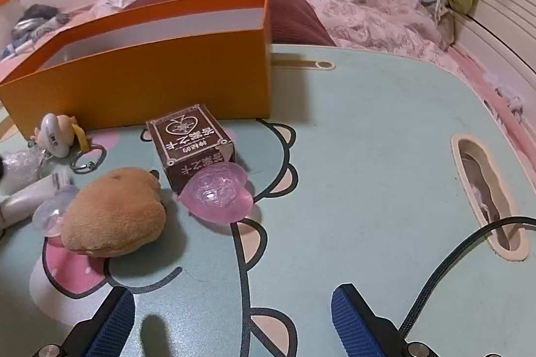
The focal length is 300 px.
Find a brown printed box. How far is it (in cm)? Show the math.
Location: (190, 140)
Endpoints: (160, 158), (225, 132)
Size in the image = √((225 - 160)² + (158 - 132)²) = 70 px
Actual size ≈ 3.9 cm
Depth = focal length × actual size / size in the image = 300 × 3.9 / 70 = 16.7 cm
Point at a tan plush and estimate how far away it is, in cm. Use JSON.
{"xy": [117, 213], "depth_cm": 12.5}
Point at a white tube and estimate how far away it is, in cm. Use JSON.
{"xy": [16, 208], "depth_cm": 16.7}
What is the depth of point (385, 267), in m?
0.124
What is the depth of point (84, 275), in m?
0.142
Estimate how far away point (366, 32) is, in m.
0.434
